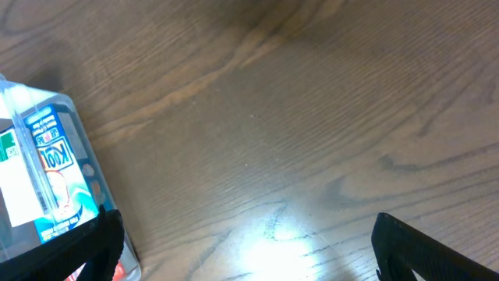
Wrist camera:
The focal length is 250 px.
1. How far must I translate sideways so my jaws align with the container at <54, 191>? [cm]
Estimate: 26.2 centimetres to the left.
2. After going 10 centimetres forward, am I still short of the container at <54, 191>?
Yes
